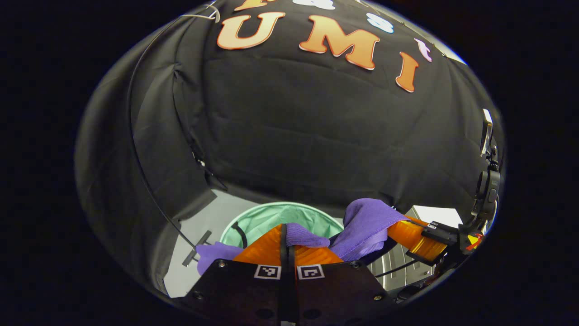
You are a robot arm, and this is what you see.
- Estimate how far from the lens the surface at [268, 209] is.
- It's about 39.0 centimetres away.
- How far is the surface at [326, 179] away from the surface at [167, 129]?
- Looks like 92.5 centimetres.
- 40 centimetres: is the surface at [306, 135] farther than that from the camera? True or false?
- true
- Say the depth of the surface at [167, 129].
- Its depth is about 51.9 centimetres.
